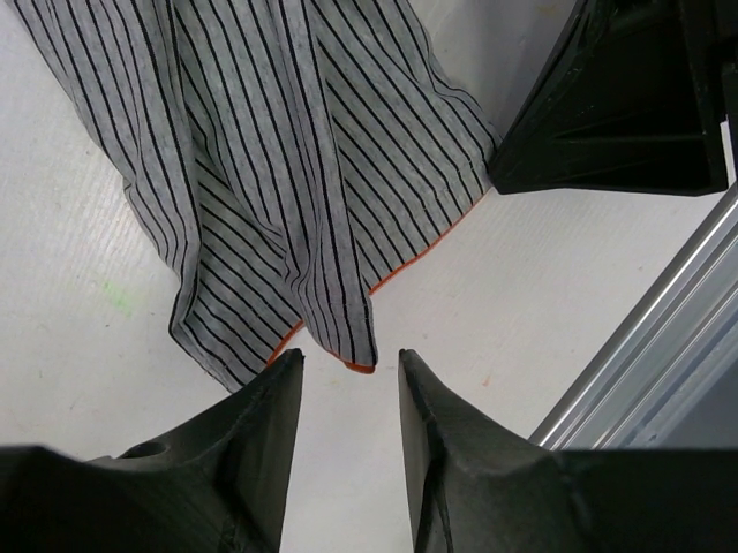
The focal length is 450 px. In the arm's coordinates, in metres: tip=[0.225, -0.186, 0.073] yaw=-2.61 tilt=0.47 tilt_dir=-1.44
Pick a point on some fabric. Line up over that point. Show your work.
Fabric: at (295, 146)
Going straight down, the gripper lands at: (339, 313)
Offset right in the picture ≈ -0.012 m
Offset up in the picture ≈ 0.060 m
Picture right, in the arm's axes = (cos(yaw), sin(yaw)) = (cos(-2.61), sin(-2.61)) = (-0.862, -0.507)
Picture up, in the arm's axes = (-sin(yaw), cos(yaw)) = (0.507, -0.862)
Move = offset right × picture right + offset up × picture up = -0.012 × (-0.862, -0.507) + 0.060 × (0.507, -0.862) = (0.041, -0.046) m
Goal = tip + move = (0.225, -0.186) + (0.041, -0.046) = (0.266, -0.232) m
Distance to move = √(0.041² + (-0.046)²) = 0.062 m
Already lined up (within 0.02 m)? 0.062 ≥ 0.02, so no
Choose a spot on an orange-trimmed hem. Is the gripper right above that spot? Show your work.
Orange-trimmed hem: at (298, 327)
Going straight down, the gripper lands at: (339, 313)
Offset right in the picture ≈ -0.015 m
Offset up in the picture ≈ -0.020 m
Picture right, in the arm's axes = (cos(yaw), sin(yaw)) = (cos(-2.61), sin(-2.61)) = (-0.862, -0.507)
Picture up, in the arm's axes = (-sin(yaw), cos(yaw)) = (0.507, -0.862)
Move = offset right × picture right + offset up × picture up = -0.015 × (-0.862, -0.507) + (-0.020) × (0.507, -0.862) = (0.003, 0.025) m
Goal = tip + move = (0.225, -0.186) + (0.003, 0.025) = (0.228, -0.161) m
Distance to move = √(0.003² + 0.025²) = 0.025 m
Lined up (within 0.02 m)? 0.025 ≥ 0.02, so no
